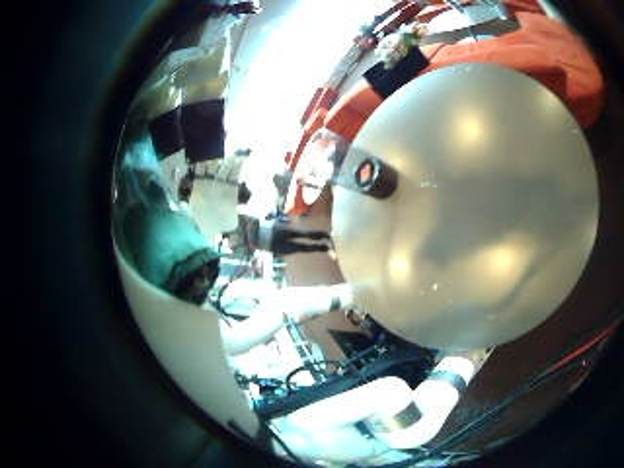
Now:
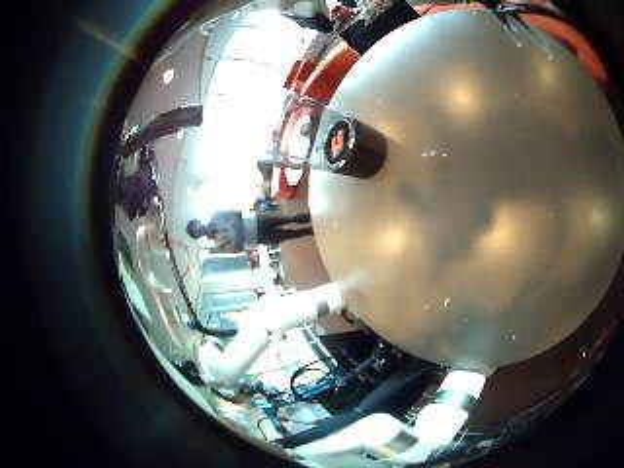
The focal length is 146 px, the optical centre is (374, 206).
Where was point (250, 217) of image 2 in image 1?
[267, 226]
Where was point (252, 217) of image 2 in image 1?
[269, 226]
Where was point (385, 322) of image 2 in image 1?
[390, 315]
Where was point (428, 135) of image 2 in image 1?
[426, 172]
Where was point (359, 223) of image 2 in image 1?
[375, 233]
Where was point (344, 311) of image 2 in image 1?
[351, 311]
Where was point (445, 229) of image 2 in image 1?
[435, 234]
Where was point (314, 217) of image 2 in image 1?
[336, 227]
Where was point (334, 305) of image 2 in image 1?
[345, 303]
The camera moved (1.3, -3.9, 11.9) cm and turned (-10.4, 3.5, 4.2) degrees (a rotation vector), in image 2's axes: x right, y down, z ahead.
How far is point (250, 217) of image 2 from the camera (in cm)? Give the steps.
Same point in image 1: (267, 226)
Lens distortion: too large to triangulate
Depth ≈ 119.1 cm
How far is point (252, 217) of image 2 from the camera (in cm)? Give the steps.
Same point in image 1: (269, 226)
Lens distortion: too large to triangulate
Depth ≈ 120.8 cm
